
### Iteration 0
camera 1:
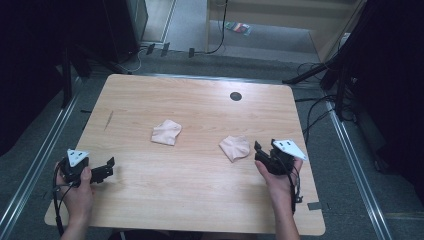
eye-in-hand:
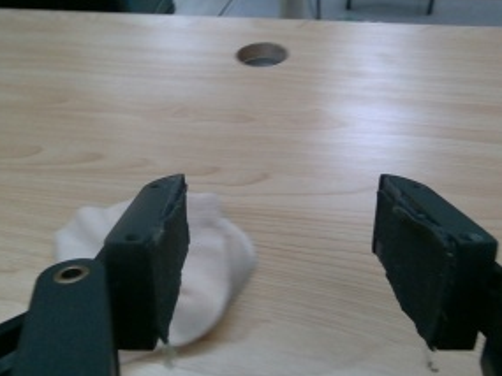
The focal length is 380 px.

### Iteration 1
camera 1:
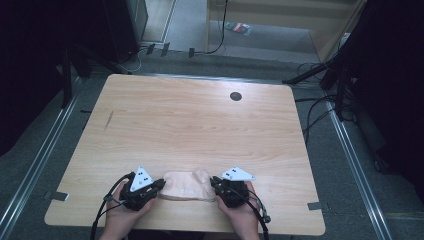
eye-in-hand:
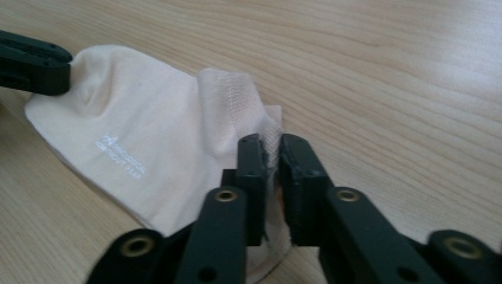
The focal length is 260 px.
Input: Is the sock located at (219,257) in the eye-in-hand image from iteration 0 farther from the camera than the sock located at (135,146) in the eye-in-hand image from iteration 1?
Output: Yes
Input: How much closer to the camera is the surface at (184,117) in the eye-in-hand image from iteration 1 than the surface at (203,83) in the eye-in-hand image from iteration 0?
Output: 0.182 meters
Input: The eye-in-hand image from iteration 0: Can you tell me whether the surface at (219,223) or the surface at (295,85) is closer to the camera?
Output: The surface at (219,223)
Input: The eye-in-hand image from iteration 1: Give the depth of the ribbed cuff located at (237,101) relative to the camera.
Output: 0.129 meters
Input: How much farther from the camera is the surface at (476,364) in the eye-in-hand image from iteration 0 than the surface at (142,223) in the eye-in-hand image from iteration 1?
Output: 0.047 meters
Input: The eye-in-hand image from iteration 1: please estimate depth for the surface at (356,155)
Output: 0.132 meters
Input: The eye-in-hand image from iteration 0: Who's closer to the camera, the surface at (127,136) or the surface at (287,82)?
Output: The surface at (127,136)
